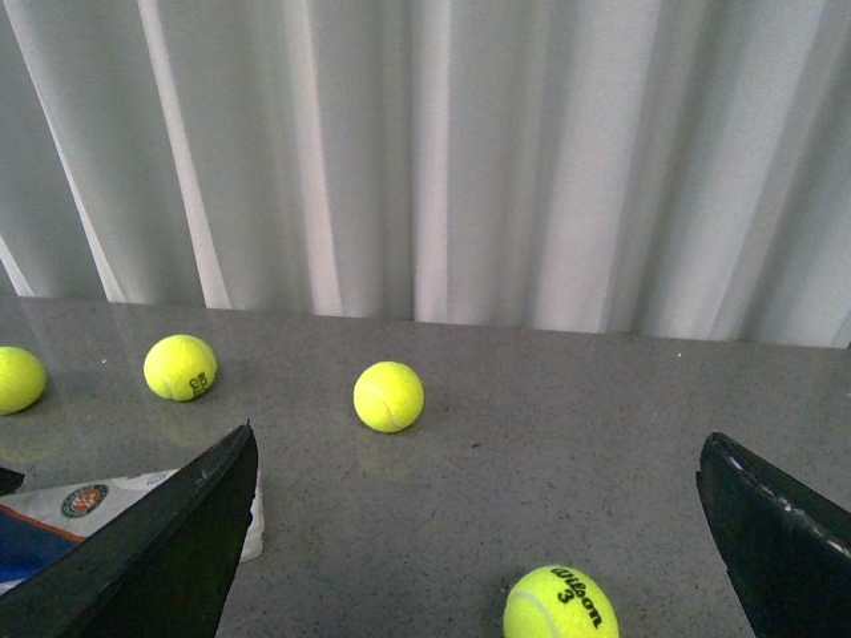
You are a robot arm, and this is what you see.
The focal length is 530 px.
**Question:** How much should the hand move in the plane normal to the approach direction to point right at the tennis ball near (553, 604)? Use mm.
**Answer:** right by 65 mm and down by 221 mm

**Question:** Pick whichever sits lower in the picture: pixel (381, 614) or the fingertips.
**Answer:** pixel (381, 614)

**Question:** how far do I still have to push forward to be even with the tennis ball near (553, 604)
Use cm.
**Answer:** about 10.6 cm

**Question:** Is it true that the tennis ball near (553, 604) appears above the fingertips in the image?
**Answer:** no

